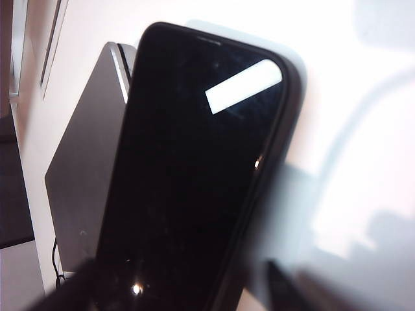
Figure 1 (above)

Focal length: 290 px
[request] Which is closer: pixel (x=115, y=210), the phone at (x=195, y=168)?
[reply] the phone at (x=195, y=168)
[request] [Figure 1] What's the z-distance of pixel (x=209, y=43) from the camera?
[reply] around 11.0 centimetres
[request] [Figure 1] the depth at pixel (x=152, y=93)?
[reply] around 13.3 centimetres
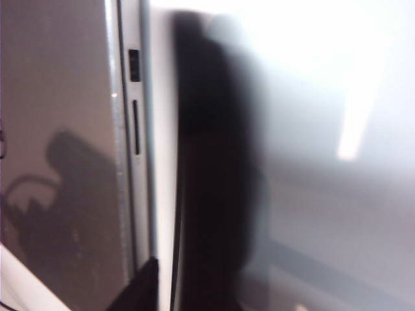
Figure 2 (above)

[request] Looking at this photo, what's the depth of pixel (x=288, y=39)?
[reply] around 10.0 centimetres
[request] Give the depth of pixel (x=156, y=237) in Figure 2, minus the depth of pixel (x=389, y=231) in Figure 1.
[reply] 7.7 centimetres
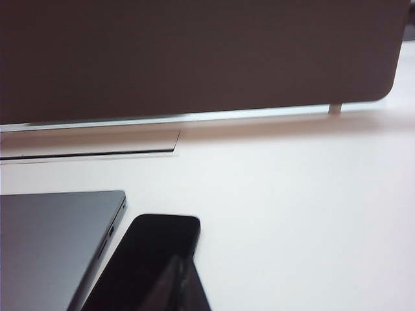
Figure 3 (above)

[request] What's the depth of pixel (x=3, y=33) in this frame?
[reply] around 55.4 centimetres
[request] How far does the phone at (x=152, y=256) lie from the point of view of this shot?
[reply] around 28.9 centimetres
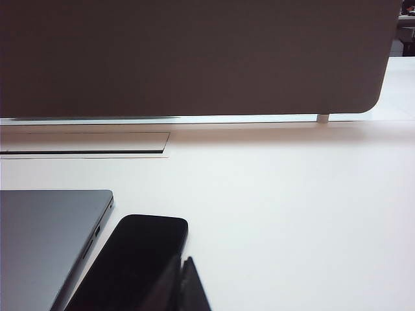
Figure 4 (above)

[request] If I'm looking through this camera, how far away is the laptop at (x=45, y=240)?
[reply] around 31.0 centimetres
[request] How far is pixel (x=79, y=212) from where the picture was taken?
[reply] around 35.1 centimetres
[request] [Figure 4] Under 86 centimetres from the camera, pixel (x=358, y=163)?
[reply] yes
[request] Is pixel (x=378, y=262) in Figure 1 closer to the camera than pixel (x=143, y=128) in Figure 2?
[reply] yes
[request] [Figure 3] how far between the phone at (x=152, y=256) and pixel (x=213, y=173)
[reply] around 18.8 centimetres
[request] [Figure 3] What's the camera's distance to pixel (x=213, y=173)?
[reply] around 45.2 centimetres
